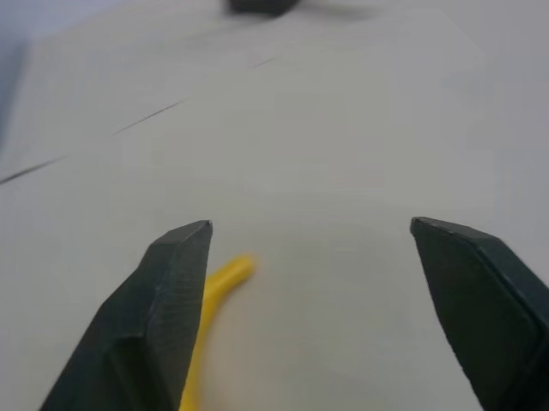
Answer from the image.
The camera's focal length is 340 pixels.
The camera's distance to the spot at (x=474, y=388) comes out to 0.072 m.
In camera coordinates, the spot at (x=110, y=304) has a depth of 0.060 m.
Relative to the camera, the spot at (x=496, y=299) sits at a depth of 0.064 m.
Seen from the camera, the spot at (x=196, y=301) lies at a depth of 0.084 m.
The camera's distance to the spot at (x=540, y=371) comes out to 0.057 m.
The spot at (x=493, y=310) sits 0.065 m from the camera.
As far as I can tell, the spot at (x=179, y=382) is 0.069 m from the camera.
